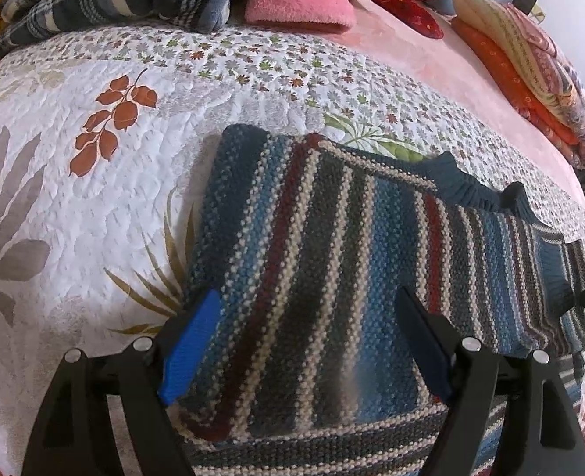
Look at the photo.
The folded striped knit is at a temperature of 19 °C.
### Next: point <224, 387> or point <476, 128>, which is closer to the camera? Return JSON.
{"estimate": "point <224, 387>"}

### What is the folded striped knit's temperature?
19 °C

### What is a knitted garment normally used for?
It is worn to keep the body warm.

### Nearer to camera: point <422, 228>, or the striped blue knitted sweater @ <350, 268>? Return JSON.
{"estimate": "striped blue knitted sweater @ <350, 268>"}

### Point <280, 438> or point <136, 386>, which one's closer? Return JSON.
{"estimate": "point <136, 386>"}

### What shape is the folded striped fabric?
Roughly rectangular

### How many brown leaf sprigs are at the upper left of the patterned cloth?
There is one brown leaf sprig there.

